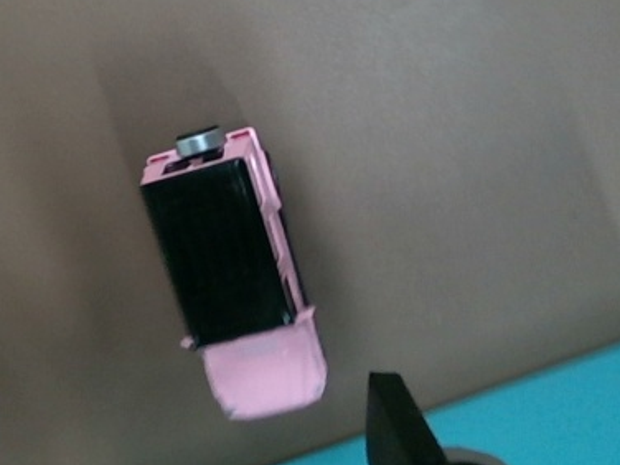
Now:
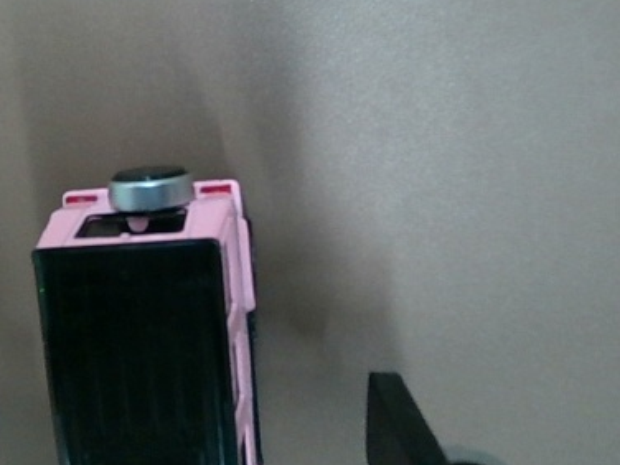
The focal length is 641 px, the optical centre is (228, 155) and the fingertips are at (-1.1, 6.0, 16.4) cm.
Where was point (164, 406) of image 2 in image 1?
[232, 256]
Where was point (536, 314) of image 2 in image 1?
[470, 174]
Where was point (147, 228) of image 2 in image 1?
[202, 161]
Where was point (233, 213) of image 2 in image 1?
[252, 145]
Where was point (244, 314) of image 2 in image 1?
[274, 209]
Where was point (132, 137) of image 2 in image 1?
[182, 115]
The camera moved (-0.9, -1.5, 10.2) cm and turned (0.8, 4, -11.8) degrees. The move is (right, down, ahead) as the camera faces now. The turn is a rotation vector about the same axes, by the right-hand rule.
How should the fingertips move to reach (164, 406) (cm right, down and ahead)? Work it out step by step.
Match in image 1: (232, 256)
Lens distortion: small
With the camera's turn undone = (232, 256) rotated by (-0.8, -4, 11.8) degrees = (166, 260)
Disparity in y = 260 - 406 = -146 px
Pixels from centre = 260 - 155 = 105 px
Depth = (focal length * move down - pixels from centre * move ahead) / disparity = (641 * (-1.5) - 105 * 10.2) / (-146) = (-961.5 - 1071) / (-146) = -2032.5 / (-146) = 13.9 cm
Right of the camera = (x - centre x) * depth / focal length = (164 - 228) * 13.9 / 641 = -1.4 cm
Down from the camera = (y - centre y) * depth / focal length = (406 - 155) * 13.9 / 641 = 5.4 cm
From the fingertips = (right, down, depth) - fingertips = (-1.4, 5.4, 13.9) - (-1.1, 6.0, 16.4) = (-0.3, -0.6, -2.5) cm
Between the fingers? yes
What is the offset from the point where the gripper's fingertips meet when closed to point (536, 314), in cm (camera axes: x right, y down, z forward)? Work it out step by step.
Match in image 1: (470, 174)
Lens distortion: small
With the camera's turn undone = (470, 174) rotated by (-0.8, -4, 11.8) degrees = (411, 226)
Disparity in x = 411 - 536 = -125 px
Pixels from centre = 411 - 228 = 183 px
Depth = (focal length * move right - pixels from centre * move ahead) / disparity = (641 * (-0.9) - 183 * 10.2) / (-125) = (-576.9 - 1866.6) / (-125) = -2443.5 / (-125) = 19.5 cm
Right of the camera = (x - centre x) * depth / focal length = (536 - 228) * 19.5 / 641 = 9.4 cm
Down from the camera = (y - centre y) * depth / focal length = (314 - 155) * 19.5 / 641 = 4.8 cm
From the fingertips = (right, down, depth) - fingertips = (9.4, 4.8, 19.5) - (-1.1, 6.0, 16.4) = (10.5, -1.2, 3.1) cm
Between the fingers? no
